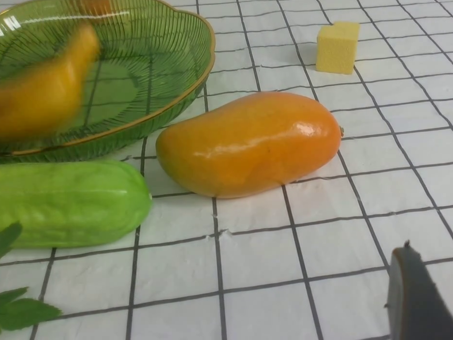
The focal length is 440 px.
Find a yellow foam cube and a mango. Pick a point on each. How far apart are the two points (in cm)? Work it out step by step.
Yellow foam cube: at (337, 45), depth ≈ 40.1 cm
Mango: at (248, 141), depth ≈ 26.7 cm
Offset in the image plane ≈ 12.0 cm
Depth offset = 40.1 - 26.7 = 13.4 cm
Straight-line distance = sqrt(offset in the image plane^2 + depth offset^2) = sqrt(12.0^2 + 13.4^2) = 18.0 cm
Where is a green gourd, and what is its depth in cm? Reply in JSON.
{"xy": [54, 204], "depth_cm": 23.7}
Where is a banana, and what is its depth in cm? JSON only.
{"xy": [30, 98], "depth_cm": 31.6}
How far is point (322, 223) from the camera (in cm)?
27.8
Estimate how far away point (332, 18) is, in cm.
51.1
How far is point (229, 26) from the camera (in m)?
0.496
